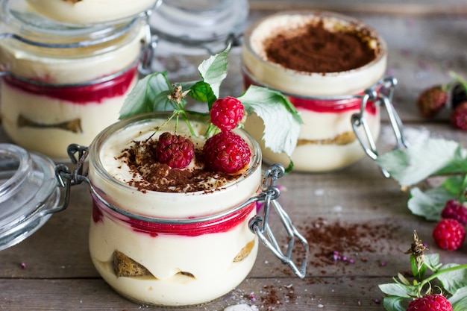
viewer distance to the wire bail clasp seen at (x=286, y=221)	0.508 meters
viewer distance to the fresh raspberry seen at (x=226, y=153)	0.467 meters
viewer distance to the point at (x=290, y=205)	0.572 meters
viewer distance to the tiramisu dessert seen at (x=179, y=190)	0.457 meters
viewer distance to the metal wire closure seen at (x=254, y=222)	0.476 meters
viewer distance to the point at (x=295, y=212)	0.566 meters
